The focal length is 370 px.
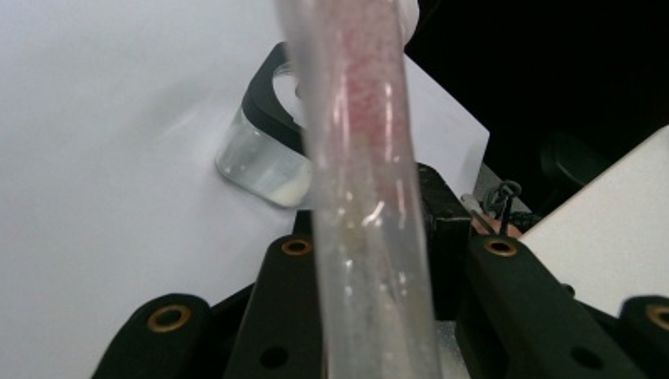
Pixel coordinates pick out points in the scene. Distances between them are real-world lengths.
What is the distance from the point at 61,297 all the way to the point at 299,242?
175 millimetres

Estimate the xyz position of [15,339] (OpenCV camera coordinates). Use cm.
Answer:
(-14.8, 7.0, 17.1)

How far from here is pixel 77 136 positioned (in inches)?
8.87

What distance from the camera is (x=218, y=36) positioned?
32.3 centimetres

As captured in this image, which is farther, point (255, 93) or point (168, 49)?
point (168, 49)

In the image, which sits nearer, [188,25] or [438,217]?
[438,217]

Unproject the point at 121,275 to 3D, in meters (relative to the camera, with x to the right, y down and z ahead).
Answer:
(-0.119, 0.048, 0.204)

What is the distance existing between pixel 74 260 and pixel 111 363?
181 mm

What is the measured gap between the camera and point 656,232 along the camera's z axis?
0.10 metres

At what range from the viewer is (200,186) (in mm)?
251

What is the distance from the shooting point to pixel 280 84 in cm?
23.7

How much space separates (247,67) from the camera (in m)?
0.32

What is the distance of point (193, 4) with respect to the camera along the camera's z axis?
32.5cm

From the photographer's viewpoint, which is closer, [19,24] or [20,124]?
[20,124]

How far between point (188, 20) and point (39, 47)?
0.11m

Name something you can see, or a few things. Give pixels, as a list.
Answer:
- clear jar (264, 156)

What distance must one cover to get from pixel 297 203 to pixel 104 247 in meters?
0.12

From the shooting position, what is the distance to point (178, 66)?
11.30 inches
